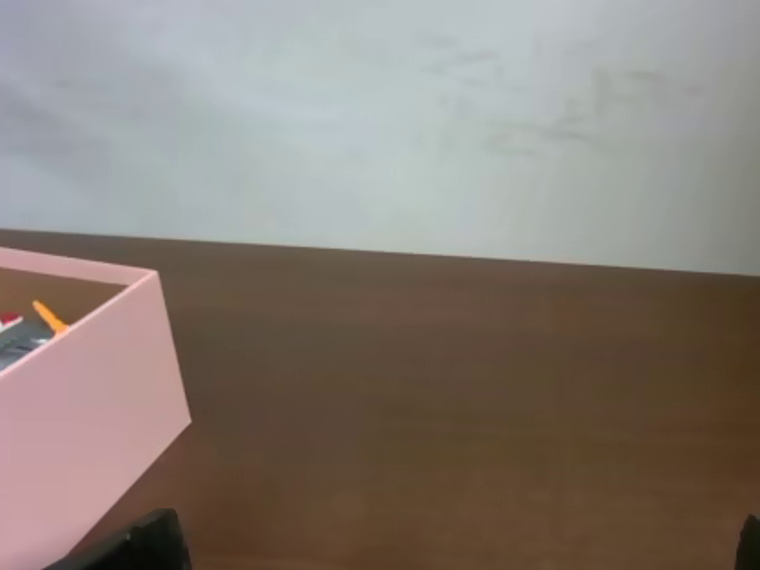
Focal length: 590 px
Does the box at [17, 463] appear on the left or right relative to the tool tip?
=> left
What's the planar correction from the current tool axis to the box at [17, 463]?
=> left: 18.7 centimeters; down: 8.1 centimeters
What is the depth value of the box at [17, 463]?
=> 24.0 centimeters
